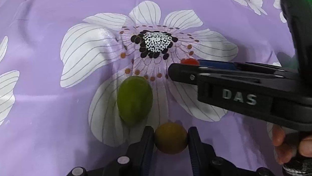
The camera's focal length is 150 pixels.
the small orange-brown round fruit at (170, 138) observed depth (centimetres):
10.9
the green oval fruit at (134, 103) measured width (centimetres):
3.2
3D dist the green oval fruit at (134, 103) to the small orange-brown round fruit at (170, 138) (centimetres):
4.0
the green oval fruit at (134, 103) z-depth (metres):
0.122
